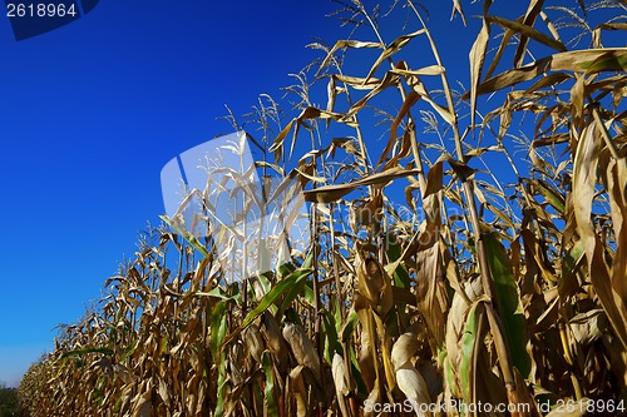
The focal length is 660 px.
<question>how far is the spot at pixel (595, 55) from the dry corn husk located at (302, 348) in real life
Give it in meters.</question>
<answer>1.26 meters</answer>
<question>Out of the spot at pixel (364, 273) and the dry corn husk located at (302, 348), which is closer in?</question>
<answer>the spot at pixel (364, 273)</answer>
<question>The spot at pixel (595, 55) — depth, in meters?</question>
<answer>1.59 meters</answer>
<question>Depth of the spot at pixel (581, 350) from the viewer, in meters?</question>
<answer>2.06 meters</answer>
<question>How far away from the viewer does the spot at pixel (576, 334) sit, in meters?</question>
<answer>2.06 meters</answer>
